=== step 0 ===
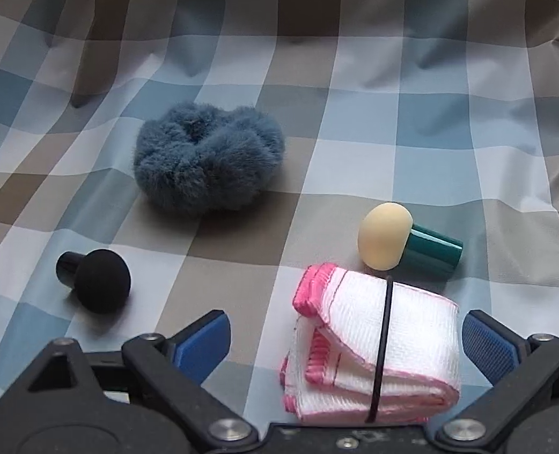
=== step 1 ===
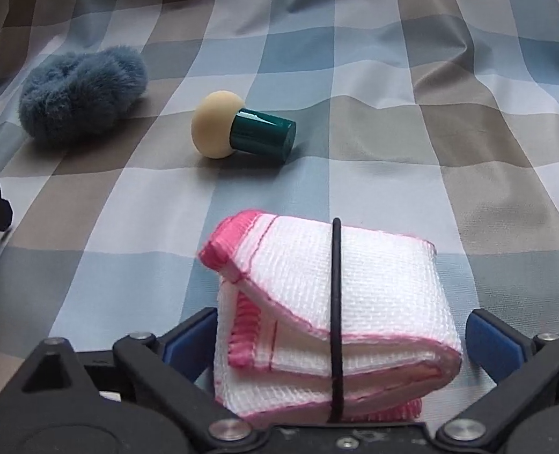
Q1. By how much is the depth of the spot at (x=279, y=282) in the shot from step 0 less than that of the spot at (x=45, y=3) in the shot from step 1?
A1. 0.144m

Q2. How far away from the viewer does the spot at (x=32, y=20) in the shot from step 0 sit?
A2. approximately 0.392m

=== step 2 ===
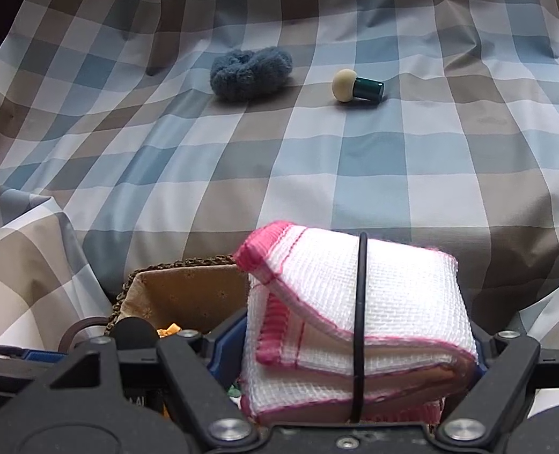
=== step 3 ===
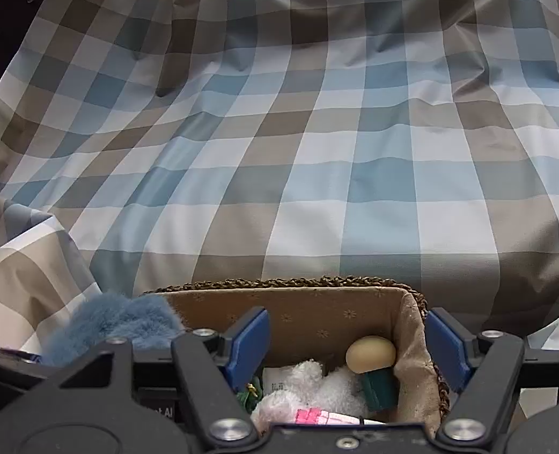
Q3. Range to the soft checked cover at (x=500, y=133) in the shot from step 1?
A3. approximately 0.227m

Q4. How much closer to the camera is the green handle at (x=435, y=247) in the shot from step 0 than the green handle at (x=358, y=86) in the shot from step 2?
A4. 0.218m

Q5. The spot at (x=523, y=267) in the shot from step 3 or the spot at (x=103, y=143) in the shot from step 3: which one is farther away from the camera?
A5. the spot at (x=103, y=143) in the shot from step 3

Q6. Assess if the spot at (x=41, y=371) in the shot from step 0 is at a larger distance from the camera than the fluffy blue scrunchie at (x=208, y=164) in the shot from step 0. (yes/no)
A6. no

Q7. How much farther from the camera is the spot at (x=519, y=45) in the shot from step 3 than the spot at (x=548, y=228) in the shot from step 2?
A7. 0.219m

